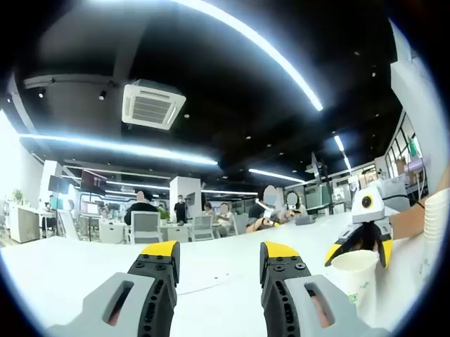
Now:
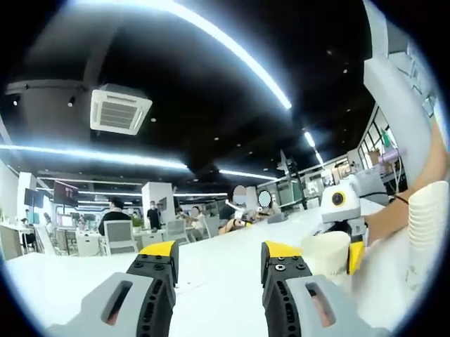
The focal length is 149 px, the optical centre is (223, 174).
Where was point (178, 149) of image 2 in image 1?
[209, 147]
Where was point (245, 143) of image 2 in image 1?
[275, 144]
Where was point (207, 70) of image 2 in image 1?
[241, 69]
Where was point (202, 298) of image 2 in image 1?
[242, 287]
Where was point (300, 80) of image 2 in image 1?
[331, 82]
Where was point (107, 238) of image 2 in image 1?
[132, 228]
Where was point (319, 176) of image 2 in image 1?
[346, 182]
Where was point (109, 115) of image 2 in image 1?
[142, 109]
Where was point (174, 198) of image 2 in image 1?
[202, 194]
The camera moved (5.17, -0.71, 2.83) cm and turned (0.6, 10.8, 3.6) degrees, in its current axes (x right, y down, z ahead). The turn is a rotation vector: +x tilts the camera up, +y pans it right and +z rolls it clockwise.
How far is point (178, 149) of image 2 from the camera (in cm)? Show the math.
Match in image 1: (209, 147)
Lens distortion: small
Corrected for the turn = (209, 147) rotated by (-0.6, -10.8, -3.6) degrees = (178, 149)
Shift in x = 178 − 178 = 0 px, too small to triangulate
Estimated depth ≈ 363.1 cm
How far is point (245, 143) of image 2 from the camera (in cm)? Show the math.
Match in image 1: (275, 144)
Lens distortion: small
Corrected for the turn = (275, 144) rotated by (-0.6, -10.8, -3.6) degrees = (243, 145)
Shift in x = 243 − 245 = -2 px, too small to triangulate
Estimated depth ≈ 387.0 cm
